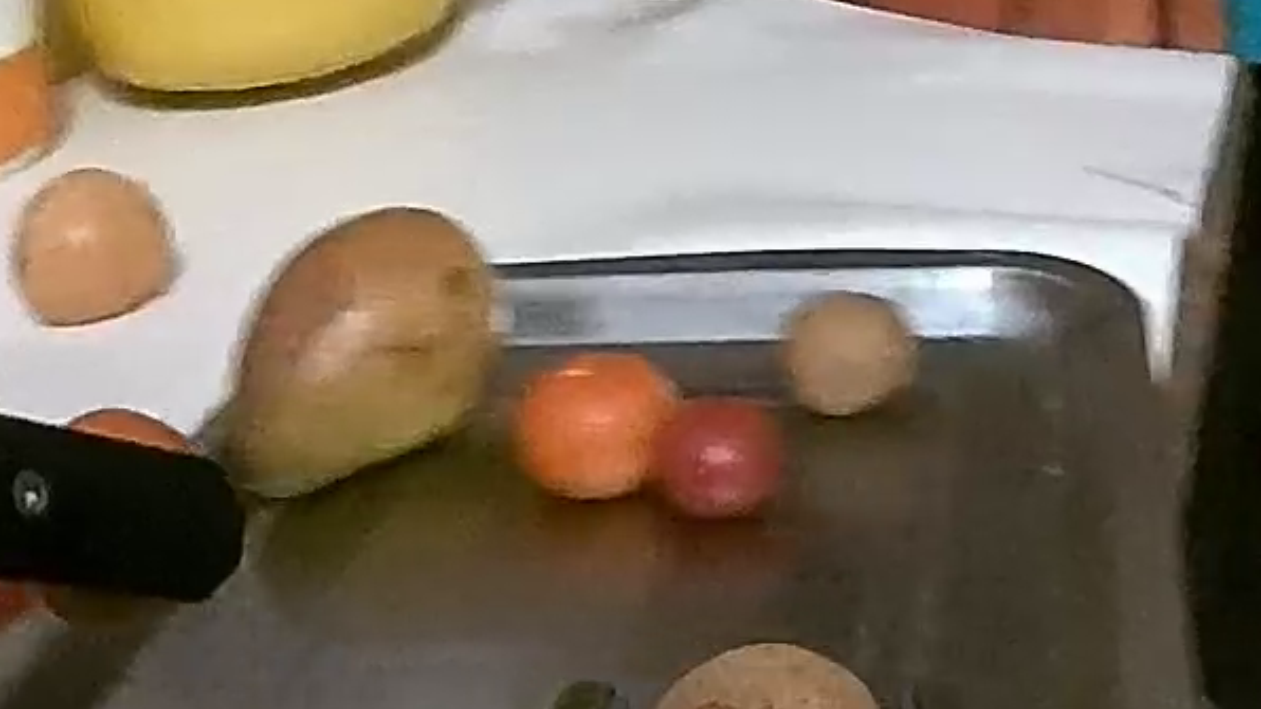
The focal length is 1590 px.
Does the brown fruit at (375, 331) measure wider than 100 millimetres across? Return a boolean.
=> false
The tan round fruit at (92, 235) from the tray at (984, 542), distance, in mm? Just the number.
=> 267
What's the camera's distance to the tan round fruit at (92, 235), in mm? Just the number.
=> 414
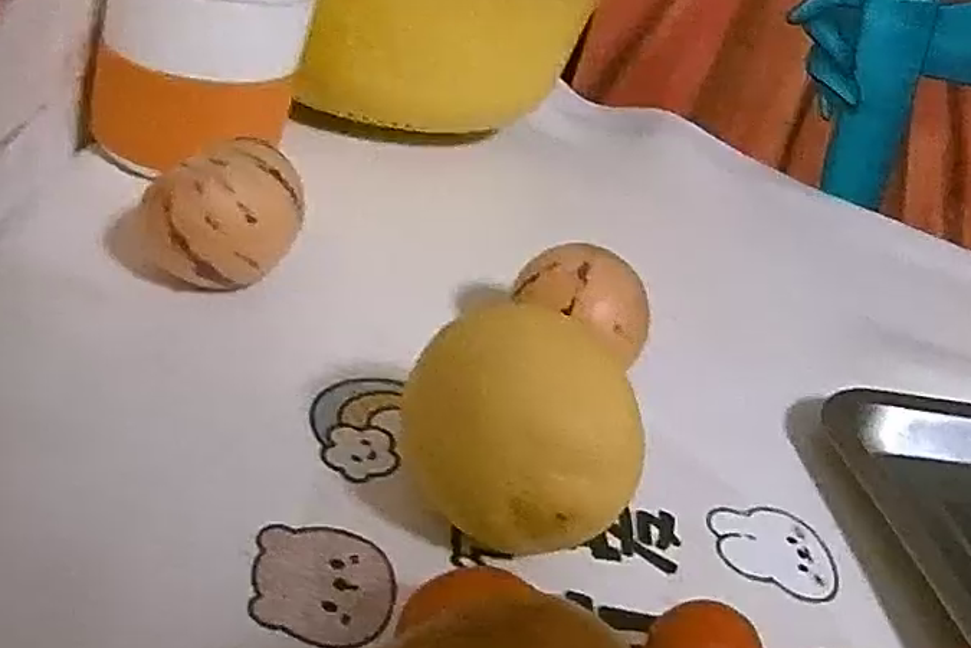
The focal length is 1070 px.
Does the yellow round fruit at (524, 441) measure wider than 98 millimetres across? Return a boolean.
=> false
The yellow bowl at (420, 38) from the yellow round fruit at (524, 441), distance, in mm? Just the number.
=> 263
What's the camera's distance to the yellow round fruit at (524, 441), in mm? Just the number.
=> 230
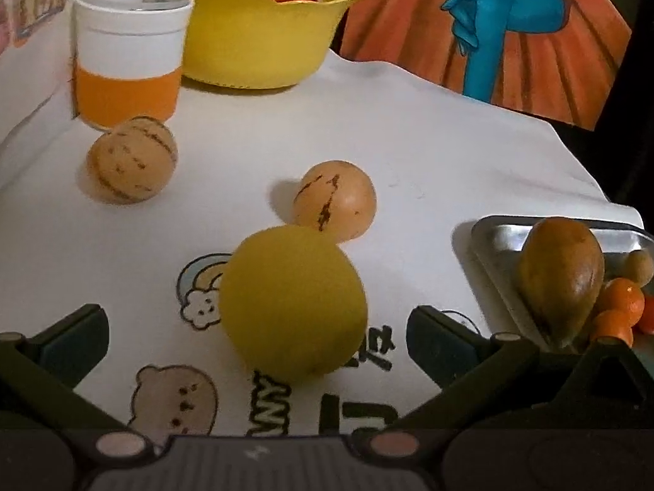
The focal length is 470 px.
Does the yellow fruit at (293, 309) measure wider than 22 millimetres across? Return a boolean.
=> true
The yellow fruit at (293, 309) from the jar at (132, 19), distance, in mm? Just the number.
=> 212
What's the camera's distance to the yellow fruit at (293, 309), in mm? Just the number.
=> 155
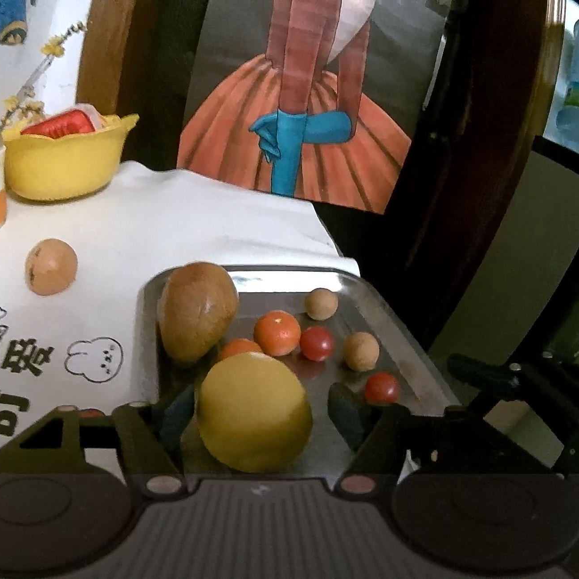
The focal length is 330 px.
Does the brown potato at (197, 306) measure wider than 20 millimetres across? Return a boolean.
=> true
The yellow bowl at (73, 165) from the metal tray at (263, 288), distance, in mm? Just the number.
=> 275
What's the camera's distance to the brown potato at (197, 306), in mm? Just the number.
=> 194
